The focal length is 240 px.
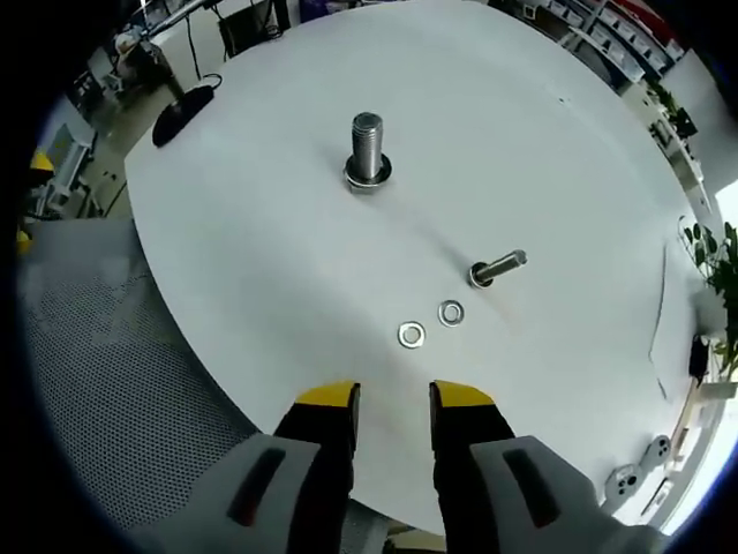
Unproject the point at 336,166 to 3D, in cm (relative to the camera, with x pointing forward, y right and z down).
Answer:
(18.9, -4.2, -9.3)

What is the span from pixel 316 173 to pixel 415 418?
20.8 centimetres

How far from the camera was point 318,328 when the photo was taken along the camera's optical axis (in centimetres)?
16.3

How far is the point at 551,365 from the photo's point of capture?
0.549ft

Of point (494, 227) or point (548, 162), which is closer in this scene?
point (494, 227)

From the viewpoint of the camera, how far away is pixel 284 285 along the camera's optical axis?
16.7 cm

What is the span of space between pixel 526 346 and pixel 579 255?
0.117 m

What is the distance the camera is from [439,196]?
18.9 centimetres

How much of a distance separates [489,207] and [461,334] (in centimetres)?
10.9

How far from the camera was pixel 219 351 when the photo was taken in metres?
0.153

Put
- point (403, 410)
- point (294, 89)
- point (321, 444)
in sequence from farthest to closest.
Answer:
point (294, 89), point (403, 410), point (321, 444)

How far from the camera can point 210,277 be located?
16.4 cm

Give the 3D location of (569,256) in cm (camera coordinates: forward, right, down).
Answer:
(18.9, 18.0, -1.9)

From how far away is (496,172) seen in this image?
0.655 ft

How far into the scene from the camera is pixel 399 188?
188 mm

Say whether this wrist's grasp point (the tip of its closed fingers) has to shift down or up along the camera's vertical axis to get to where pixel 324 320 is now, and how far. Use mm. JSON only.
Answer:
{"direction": "up", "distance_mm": 25}

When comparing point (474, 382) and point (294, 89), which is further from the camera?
point (294, 89)

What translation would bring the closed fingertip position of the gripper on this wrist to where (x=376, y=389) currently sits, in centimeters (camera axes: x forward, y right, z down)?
(3.0, -1.7, 2.3)

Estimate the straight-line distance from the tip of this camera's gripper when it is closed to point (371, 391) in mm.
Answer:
44

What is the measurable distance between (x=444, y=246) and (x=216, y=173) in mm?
227

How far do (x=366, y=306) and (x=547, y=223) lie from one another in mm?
185

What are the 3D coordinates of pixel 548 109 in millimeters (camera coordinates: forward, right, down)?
(241, 247, -253)

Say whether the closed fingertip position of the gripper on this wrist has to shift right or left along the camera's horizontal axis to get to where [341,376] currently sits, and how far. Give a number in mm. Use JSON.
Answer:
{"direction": "left", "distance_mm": 41}

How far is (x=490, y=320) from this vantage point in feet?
0.563

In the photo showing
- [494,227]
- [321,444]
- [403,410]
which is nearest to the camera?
[321,444]

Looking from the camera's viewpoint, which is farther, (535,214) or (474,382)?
(535,214)
